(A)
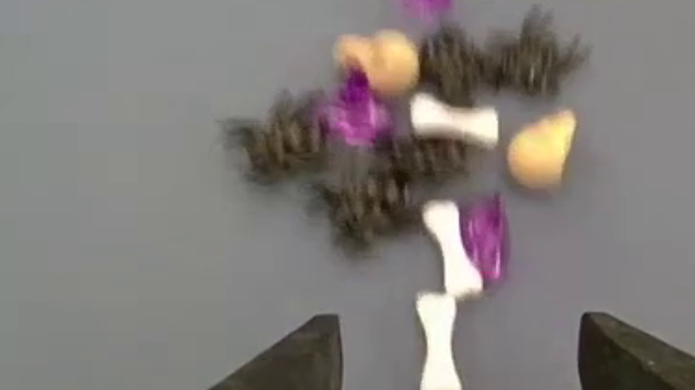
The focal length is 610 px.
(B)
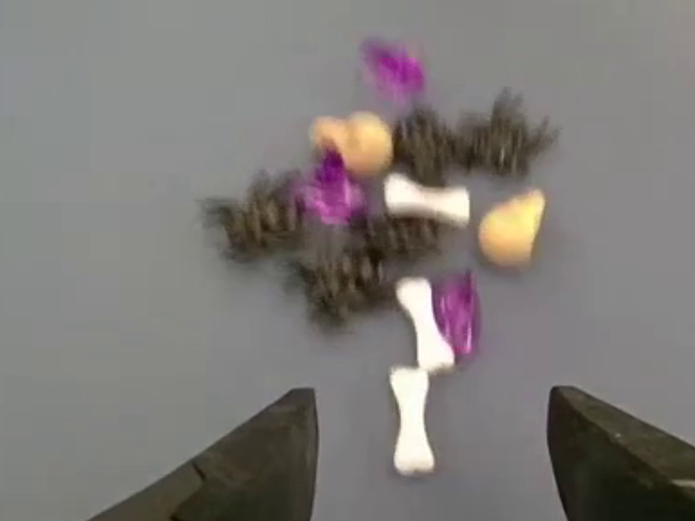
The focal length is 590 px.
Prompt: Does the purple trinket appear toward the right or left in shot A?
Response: right

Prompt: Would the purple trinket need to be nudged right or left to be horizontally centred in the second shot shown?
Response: left

